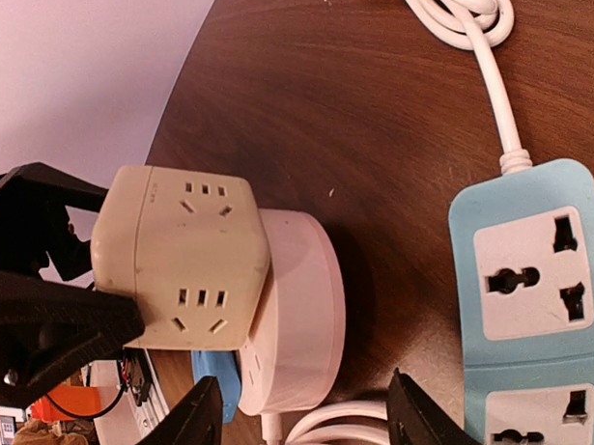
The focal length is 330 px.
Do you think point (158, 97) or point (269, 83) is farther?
point (158, 97)

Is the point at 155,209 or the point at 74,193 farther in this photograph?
the point at 74,193

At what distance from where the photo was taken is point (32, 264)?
0.139m

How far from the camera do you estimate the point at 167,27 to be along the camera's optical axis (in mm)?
399

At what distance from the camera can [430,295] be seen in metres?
0.127

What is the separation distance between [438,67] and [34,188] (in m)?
0.203

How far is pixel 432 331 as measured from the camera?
123 millimetres

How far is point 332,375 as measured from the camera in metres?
0.117

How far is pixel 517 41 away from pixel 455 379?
0.147m

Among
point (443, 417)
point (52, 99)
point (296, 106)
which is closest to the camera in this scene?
point (443, 417)

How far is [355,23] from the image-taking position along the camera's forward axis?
0.180 metres

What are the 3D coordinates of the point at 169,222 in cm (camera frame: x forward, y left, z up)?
(9.5, 3.9, 0.0)

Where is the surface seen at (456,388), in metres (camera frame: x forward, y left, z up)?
(0.110, -0.064, -0.067)

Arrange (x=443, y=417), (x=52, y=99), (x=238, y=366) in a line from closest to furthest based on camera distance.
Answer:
(x=443, y=417), (x=238, y=366), (x=52, y=99)

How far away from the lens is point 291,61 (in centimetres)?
22.3

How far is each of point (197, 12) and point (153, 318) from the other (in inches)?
18.71

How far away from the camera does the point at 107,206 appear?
0.094m

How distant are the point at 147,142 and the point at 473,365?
0.511 metres

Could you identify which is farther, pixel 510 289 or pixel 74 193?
pixel 74 193

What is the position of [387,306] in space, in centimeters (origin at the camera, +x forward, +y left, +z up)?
(14.1, -4.1, -3.8)

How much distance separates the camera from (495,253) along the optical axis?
3.30 inches

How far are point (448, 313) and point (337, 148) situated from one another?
105 mm

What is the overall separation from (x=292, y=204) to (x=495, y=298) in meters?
0.136
